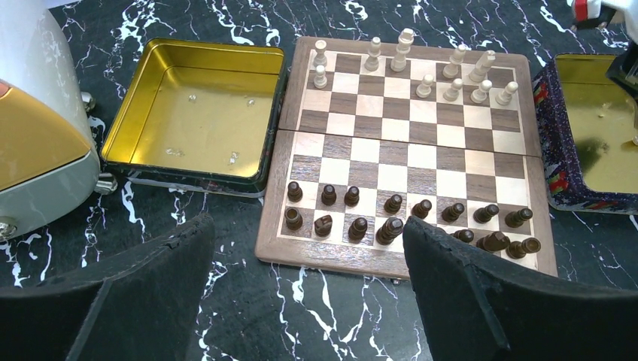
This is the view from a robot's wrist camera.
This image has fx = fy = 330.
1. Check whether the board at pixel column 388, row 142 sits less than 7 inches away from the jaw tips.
no
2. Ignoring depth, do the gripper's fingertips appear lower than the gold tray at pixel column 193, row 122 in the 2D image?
yes
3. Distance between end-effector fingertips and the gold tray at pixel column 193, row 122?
12.0 inches
